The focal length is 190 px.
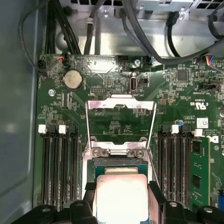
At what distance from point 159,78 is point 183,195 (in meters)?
0.130

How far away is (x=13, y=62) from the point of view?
0.157 m

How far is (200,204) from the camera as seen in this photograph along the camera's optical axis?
177 mm

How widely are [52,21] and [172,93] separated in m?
0.167

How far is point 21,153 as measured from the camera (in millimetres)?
175

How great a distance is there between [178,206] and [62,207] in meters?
0.136

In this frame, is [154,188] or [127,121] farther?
[127,121]

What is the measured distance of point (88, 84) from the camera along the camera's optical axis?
0.207 m

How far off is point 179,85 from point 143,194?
0.405 feet

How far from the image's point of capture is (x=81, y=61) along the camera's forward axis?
0.209m

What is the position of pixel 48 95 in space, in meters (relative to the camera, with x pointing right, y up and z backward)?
(-0.070, 0.018, -0.205)

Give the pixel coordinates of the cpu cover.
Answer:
(121, 104)

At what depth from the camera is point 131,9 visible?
5.67 inches

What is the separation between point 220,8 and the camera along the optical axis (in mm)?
208

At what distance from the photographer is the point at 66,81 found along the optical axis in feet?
0.660

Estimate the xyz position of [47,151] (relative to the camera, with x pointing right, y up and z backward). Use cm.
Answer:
(-6.9, -4.3, -19.8)

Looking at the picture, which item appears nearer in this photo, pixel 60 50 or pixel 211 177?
pixel 211 177

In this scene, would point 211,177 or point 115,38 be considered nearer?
point 211,177
